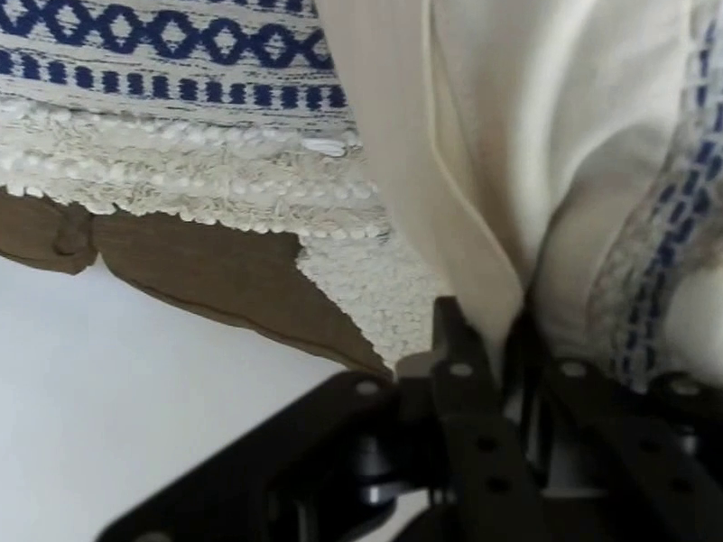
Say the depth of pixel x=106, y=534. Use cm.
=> 8.7 cm.
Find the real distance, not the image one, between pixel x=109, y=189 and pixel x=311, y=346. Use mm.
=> 291 mm.
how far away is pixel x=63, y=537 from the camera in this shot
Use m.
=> 0.881 m.
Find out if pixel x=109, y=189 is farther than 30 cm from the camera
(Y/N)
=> Y.
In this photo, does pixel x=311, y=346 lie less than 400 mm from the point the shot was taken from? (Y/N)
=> N.
